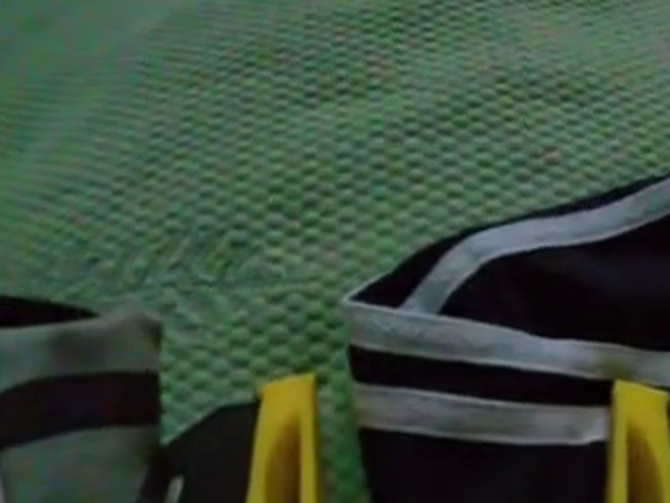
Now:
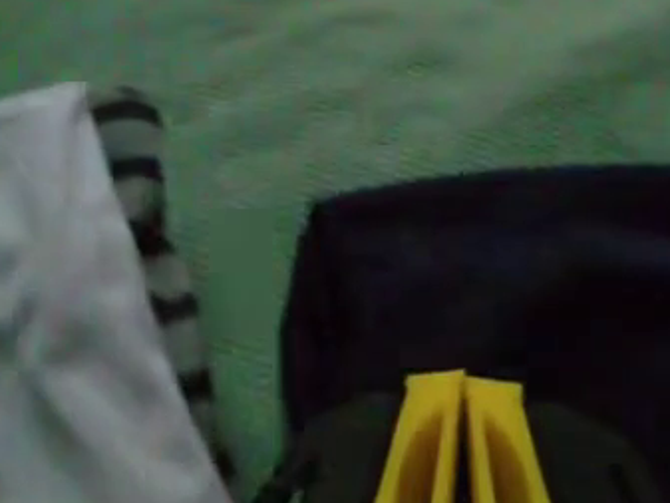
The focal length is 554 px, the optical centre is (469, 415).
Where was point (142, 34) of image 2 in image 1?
[196, 50]
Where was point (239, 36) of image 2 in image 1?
[344, 69]
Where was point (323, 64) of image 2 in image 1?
[481, 140]
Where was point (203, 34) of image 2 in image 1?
[287, 60]
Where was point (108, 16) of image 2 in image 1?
[154, 15]
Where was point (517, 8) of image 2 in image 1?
out of view
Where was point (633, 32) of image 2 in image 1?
out of view
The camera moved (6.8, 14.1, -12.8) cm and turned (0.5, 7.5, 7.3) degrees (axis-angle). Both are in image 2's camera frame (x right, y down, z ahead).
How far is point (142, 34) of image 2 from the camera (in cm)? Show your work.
Match in image 1: (196, 50)
Lens distortion: too large to triangulate
Estimated depth ≈ 35.2 cm
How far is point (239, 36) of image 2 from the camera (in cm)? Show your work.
Match in image 1: (344, 69)
Lens distortion: too large to triangulate
Estimated depth ≈ 35.6 cm
